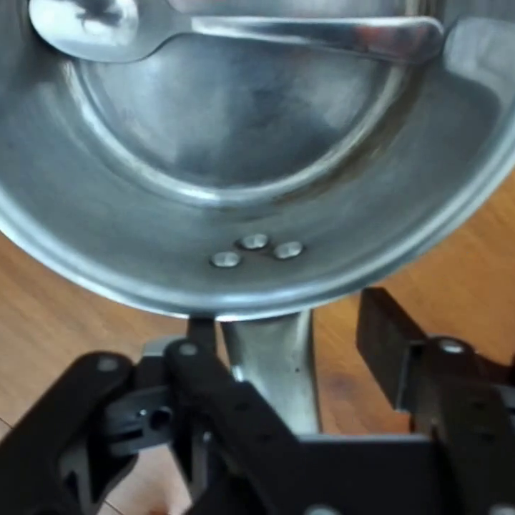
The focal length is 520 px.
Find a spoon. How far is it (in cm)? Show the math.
Pixel: (110, 31)
Opposite edges: (35, 30), (443, 32)
Size in the image = sqrt((443 - 35)^2 + (32 - 30)^2) = 408 px
Actual size: about 13.5 cm
Distance = focal length * actual size / size in the image = 520 * 13.5 / 408 = 17.2 cm
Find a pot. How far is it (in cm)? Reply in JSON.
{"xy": [224, 176], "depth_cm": 21.1}
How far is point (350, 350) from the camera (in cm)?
24.6
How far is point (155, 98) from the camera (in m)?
0.202
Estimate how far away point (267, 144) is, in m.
0.206
